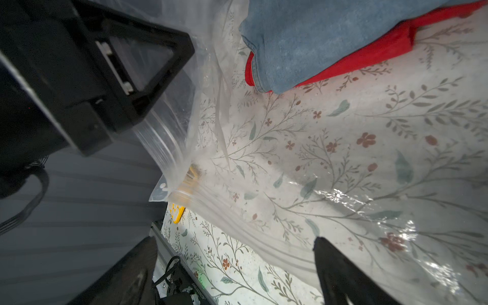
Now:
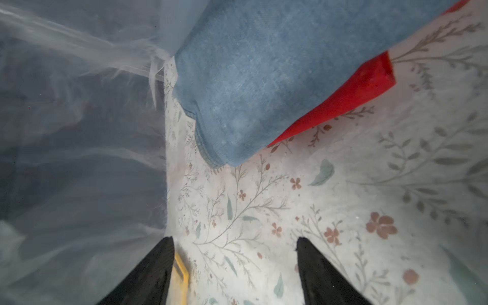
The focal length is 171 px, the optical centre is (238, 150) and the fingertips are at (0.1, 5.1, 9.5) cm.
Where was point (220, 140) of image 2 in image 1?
[276, 66]
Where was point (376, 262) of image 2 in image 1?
[354, 160]
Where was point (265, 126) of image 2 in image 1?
[319, 55]
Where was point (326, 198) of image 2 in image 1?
[336, 124]
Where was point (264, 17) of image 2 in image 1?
out of view
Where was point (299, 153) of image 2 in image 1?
[327, 95]
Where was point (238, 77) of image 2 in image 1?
[311, 19]
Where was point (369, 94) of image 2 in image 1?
[394, 51]
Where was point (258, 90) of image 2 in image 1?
[324, 29]
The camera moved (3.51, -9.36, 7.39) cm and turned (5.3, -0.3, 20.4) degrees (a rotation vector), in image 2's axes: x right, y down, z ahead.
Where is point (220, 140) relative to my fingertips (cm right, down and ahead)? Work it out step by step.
In image 1: (276, 66)
Lens distortion: small, but non-square pixels can throw off triangulation
Depth ≈ 16.8 cm
Right of the camera = (x - centre x) * depth / focal length = (220 - 238) * 16.8 / 171 = -1.8 cm
Down from the camera = (y - centre y) * depth / focal length = (140 - 150) * 16.8 / 171 = -1.0 cm
Offset = (right, down, depth) - fingertips = (-1.8, -1.0, 16.8) - (0.1, 5.1, 9.5) = (-1.9, -6.1, 7.3) cm
Would closing now pinch that exact spot? no
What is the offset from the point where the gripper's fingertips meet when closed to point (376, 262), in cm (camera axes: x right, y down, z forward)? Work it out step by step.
In image 1: (354, 160)
Lens distortion: small
Without the rotation = (354, 160) rotated by (-5.3, 0.3, -20.4) degrees = (354, 134)
Parallax in y = 134 - 262 = -128 px
Pixels from centre = 134 - 150 = -16 px
Depth = (focal length * move down - pixels from centre * move ahead) / parallax = (171 * (-9.36) - (-16) * 7.39) / (-128) = (-1600.56 - (-118.24)) / (-128) = -1482.32 / (-128) = 11.6 cm
Right of the camera ≈ 9.4 cm
Down from the camera ≈ 7.1 cm
Offset = (right, down, depth) - fingertips = (9.4, 7.1, 11.6) - (0.1, 5.1, 9.5) = (9.3, 2.0, 2.1) cm
Would closing now pinch that exact spot? no
